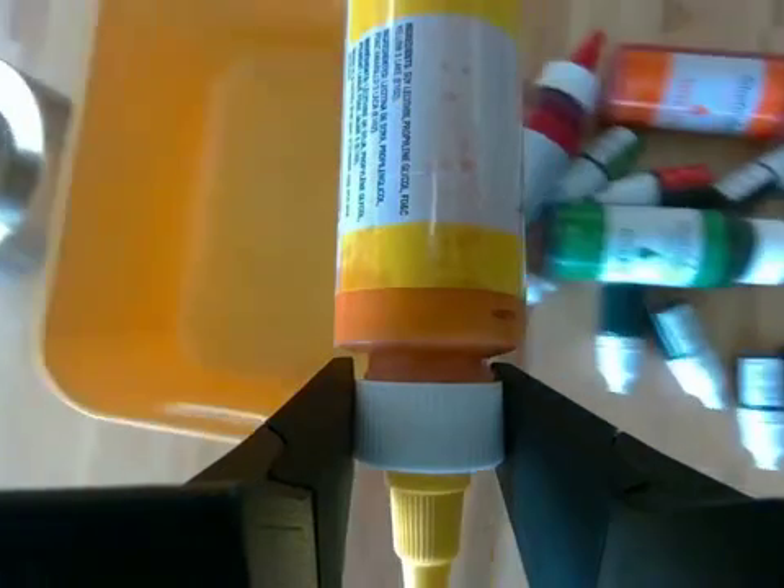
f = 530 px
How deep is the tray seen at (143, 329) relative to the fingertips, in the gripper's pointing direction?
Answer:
About 0.150 meters along the axis.
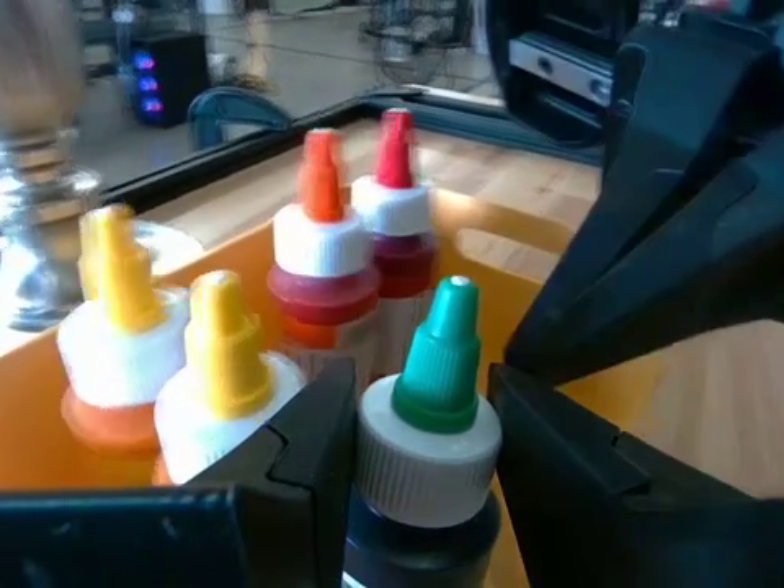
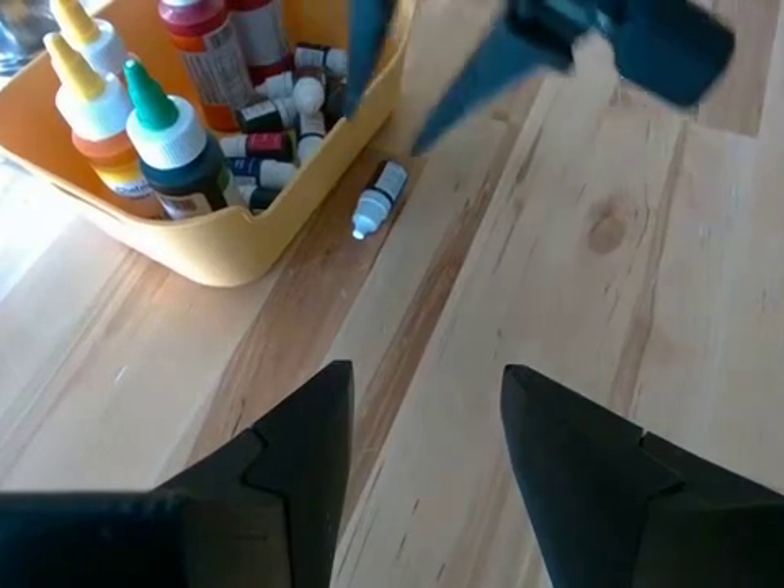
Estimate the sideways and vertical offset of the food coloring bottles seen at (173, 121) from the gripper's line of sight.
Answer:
Translate 0.096 meters left and 0.050 meters up.
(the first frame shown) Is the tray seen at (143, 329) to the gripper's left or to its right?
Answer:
left
